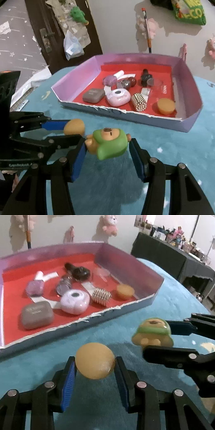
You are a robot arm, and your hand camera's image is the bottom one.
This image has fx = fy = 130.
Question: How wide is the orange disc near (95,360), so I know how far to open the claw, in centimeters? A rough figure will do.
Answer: 4

